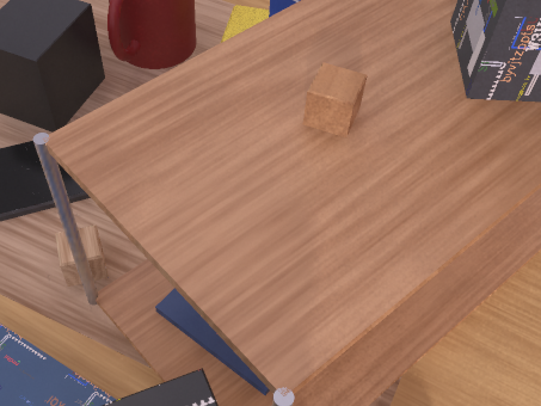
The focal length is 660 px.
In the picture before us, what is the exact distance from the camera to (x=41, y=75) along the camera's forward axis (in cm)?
51.3

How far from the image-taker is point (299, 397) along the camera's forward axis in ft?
1.378

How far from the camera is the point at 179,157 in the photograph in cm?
33.3

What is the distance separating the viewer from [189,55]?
2.077 feet

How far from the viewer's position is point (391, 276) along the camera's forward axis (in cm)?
29.5

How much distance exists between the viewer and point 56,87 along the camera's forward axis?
21.20 inches

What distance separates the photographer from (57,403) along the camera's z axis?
39.7 centimetres

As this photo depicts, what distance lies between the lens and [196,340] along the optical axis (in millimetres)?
438
